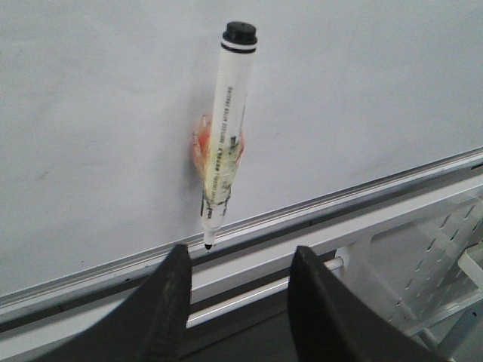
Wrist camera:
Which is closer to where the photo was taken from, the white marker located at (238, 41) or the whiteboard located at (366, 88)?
The white marker

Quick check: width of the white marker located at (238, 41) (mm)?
Approximately 15 mm

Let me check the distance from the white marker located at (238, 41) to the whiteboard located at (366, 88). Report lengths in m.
Approximately 0.11 m

